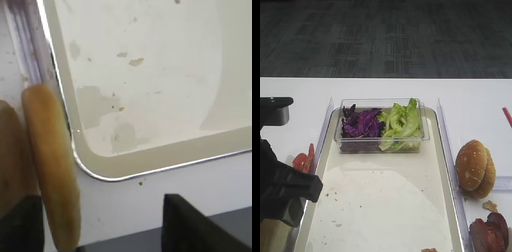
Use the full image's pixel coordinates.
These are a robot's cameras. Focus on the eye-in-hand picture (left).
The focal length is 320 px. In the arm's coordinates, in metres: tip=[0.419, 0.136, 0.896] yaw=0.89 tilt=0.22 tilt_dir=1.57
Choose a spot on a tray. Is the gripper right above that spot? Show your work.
Tray: at (167, 143)
Spot straight below the gripper: (74, 146)
Gap right in the picture ≈ 0.072 m
Gap up in the picture ≈ -0.003 m
Picture right, in the arm's axes = (cos(yaw), sin(yaw)) = (cos(0.89), sin(0.89)) = (0.629, 0.777)
Picture up, in the arm's axes = (-sin(yaw), cos(yaw)) = (-0.777, 0.629)
Move = gap right × picture right + gap up × picture up = 0.072 × (0.629, 0.777) + (-0.003) × (-0.777, 0.629) = (0.048, 0.054) m
Target = tip + move = (0.419, 0.136) + (0.048, 0.054) = (0.467, 0.190) m
Length of the move = √(0.048² + 0.054²) = 0.072 m
Lined up (within 0.02 m)? 0.072 ≥ 0.02, so no
